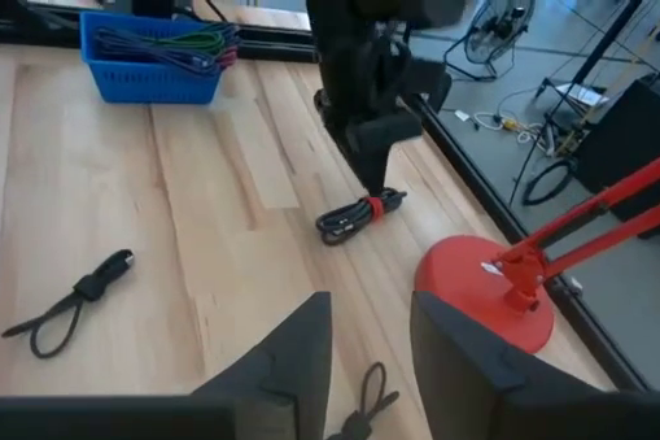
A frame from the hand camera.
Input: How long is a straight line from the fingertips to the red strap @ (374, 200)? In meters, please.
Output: About 0.368 meters
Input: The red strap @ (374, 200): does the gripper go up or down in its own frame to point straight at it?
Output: Down
